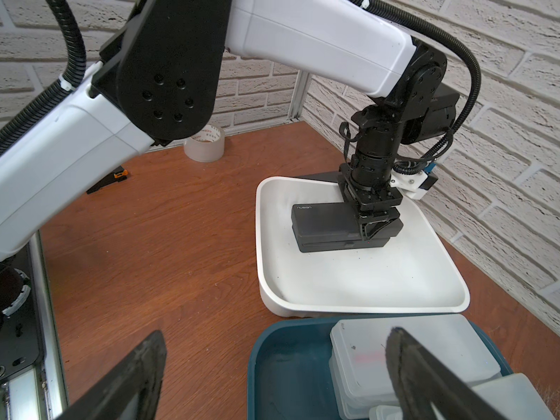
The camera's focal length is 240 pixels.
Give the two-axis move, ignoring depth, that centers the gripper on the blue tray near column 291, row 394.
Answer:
Right 1cm; down 25cm
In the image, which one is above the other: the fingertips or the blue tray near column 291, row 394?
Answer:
The fingertips
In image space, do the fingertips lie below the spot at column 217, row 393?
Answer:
No
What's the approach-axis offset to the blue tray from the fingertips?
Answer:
11cm
